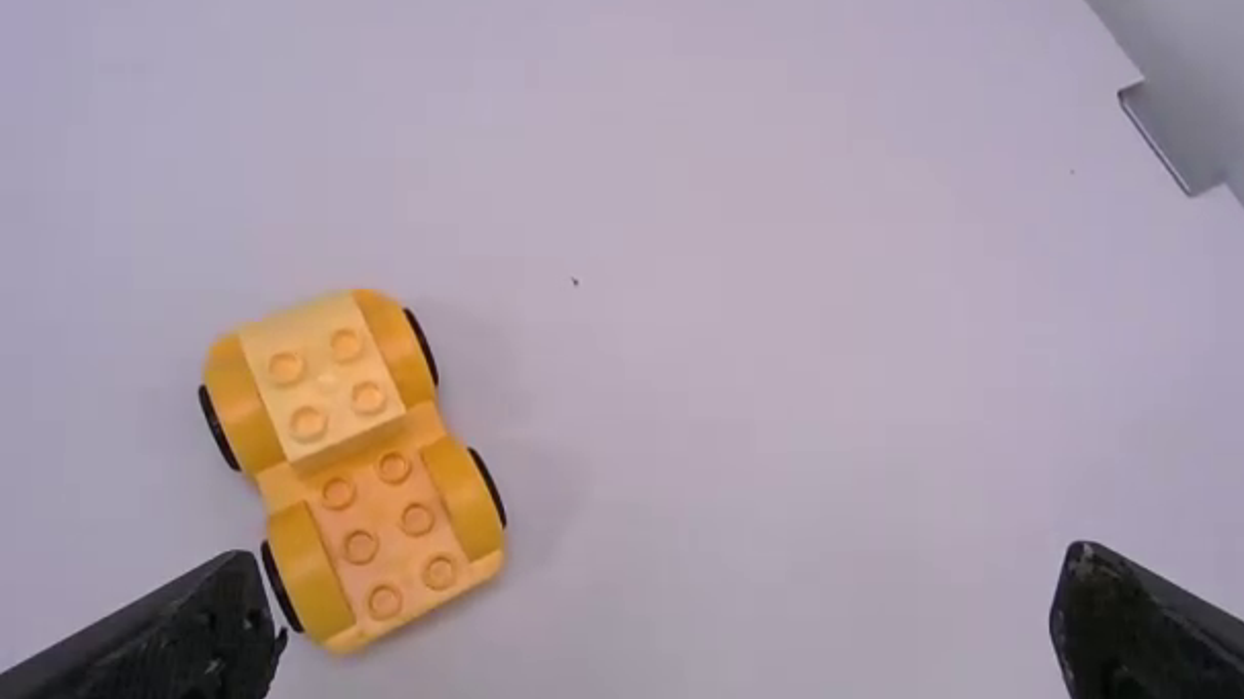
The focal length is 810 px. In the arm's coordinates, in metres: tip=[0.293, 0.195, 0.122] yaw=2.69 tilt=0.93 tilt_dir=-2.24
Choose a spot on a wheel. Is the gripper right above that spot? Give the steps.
Wheel: at (208, 406)
Spot straight below the gripper: (516, 646)
Offset right in the image ≈ -0.089 m
Offset up in the image ≈ 0.058 m
Image right, in the arm's axes = (cos(yaw), sin(yaw)) = (cos(2.69), sin(2.69)) = (-0.900, 0.436)
Image up, in the arm's axes = (-sin(yaw), cos(yaw)) = (-0.436, -0.900)
Move = offset right * image right + offset up * image up = -0.089 * (-0.900, 0.436) + 0.058 * (-0.436, -0.900) = (0.055, -0.091) m
Goal = tip + move = (0.293, 0.195) + (0.055, -0.091) = (0.348, 0.104) m
Distance to move = sqrt(0.055^2 + (-0.091)^2) = 0.106 m
Lined up (within 0.02 m)? 0.106 >= 0.02, so no
